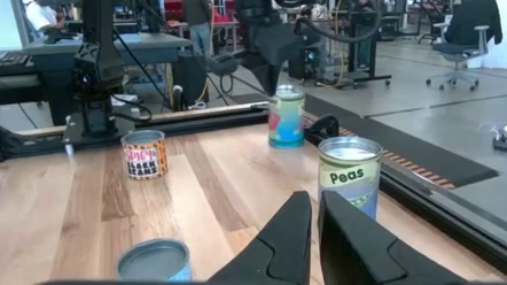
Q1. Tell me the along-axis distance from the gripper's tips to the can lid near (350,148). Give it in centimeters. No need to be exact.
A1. 27

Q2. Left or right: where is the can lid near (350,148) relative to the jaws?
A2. right

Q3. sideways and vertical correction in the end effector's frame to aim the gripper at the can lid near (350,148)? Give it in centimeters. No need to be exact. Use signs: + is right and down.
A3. [6, 9]

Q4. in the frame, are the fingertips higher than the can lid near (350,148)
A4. no

